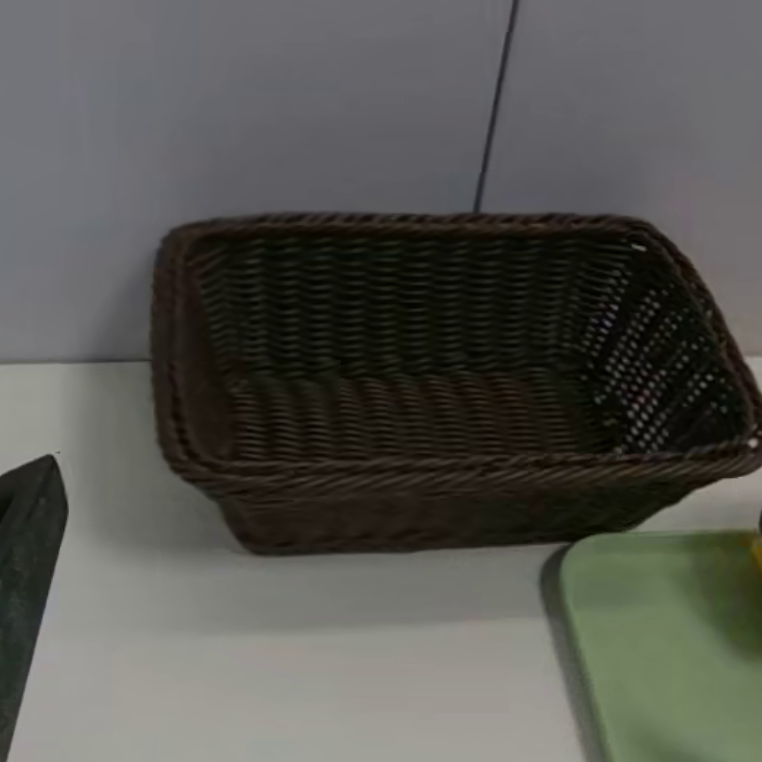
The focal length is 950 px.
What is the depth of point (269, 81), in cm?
47.3
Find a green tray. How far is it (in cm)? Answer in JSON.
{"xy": [708, 692], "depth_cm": 46.8}
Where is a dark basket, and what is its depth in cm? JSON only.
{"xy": [448, 382], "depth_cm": 59.4}
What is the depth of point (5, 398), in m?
0.58
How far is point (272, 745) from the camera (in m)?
0.44
